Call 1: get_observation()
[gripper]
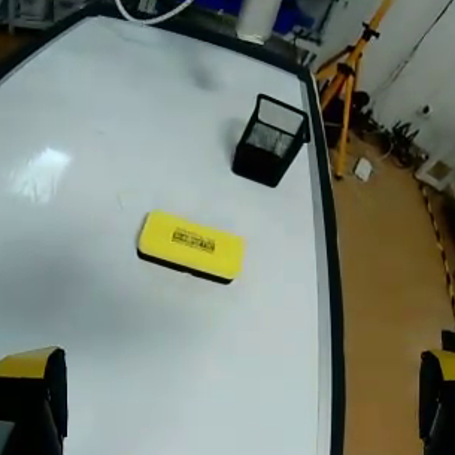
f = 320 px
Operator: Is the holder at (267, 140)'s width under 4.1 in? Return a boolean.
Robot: true
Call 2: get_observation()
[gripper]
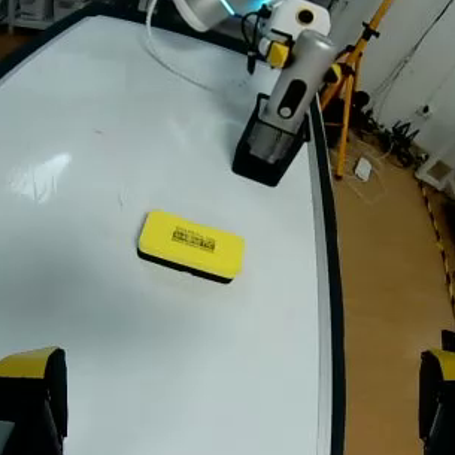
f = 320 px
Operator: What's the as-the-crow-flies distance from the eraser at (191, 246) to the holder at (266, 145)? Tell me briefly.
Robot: distance from the eraser at (191, 246) to the holder at (266, 145) is roughly 6.6 in
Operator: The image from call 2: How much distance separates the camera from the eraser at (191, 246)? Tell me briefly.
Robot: From the lens, the eraser at (191, 246) is about 13.0 in away.
